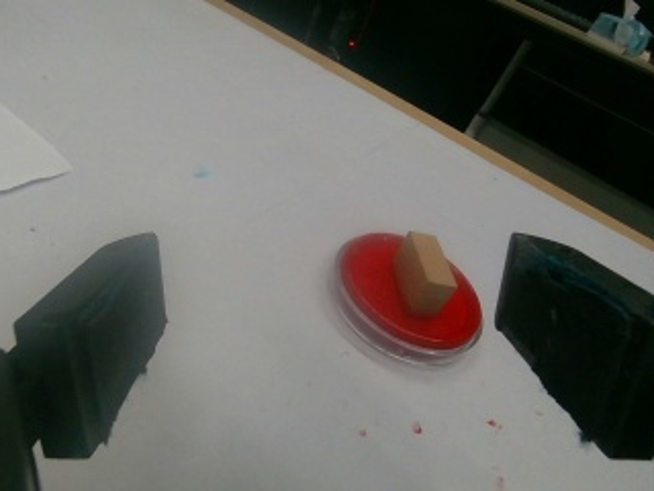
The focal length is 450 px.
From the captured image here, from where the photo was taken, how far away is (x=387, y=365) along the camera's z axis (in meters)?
0.203

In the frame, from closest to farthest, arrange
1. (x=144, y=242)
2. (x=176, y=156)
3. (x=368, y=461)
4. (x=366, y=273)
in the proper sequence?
1. (x=144, y=242)
2. (x=368, y=461)
3. (x=366, y=273)
4. (x=176, y=156)

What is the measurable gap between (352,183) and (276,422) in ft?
0.630

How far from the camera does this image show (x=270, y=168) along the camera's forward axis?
0.960 ft

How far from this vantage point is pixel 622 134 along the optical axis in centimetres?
151.5

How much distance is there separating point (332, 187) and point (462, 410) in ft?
0.535

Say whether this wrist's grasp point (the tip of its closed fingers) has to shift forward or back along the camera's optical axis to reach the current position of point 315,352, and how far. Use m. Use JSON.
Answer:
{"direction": "forward", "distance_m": 0.080}

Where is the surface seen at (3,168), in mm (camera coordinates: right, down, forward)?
(-159, -38, 206)

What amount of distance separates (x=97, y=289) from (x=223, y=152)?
0.231 meters

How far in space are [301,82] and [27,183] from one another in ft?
0.929

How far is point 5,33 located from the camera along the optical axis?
304 mm

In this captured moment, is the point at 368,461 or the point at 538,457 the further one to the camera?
the point at 538,457

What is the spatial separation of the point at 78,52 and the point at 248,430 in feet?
1.026

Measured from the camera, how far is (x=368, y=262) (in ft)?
0.752

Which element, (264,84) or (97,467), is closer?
(97,467)

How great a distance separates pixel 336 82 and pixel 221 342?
0.355m

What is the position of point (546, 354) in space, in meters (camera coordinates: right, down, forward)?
(0.041, 0.020, 0.086)

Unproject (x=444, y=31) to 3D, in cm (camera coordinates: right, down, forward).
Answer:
(44.3, -81.2, 171.4)

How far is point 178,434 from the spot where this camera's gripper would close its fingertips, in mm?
84

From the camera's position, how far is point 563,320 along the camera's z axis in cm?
8.2

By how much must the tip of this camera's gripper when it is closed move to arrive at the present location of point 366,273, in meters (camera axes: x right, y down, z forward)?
(0.019, 0.007, 0.109)

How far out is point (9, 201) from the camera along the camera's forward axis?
0.193 metres

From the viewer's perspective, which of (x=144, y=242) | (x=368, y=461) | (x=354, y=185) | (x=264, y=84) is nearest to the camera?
(x=144, y=242)

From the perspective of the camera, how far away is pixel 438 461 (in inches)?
6.93

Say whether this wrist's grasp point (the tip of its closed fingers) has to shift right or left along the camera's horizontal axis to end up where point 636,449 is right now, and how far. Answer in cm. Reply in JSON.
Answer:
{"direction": "right", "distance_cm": 4.7}

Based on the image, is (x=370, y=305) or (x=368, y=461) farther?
(x=370, y=305)

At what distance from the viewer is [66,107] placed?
26.3 cm
